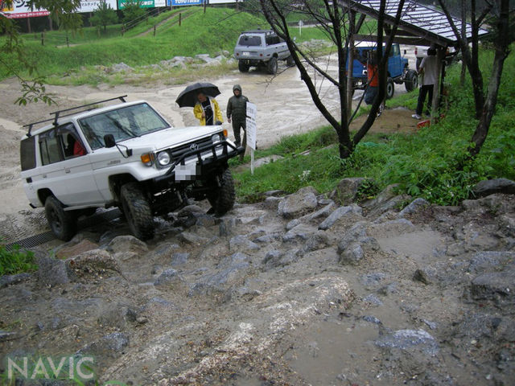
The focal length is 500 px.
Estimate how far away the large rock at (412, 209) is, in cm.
590.2
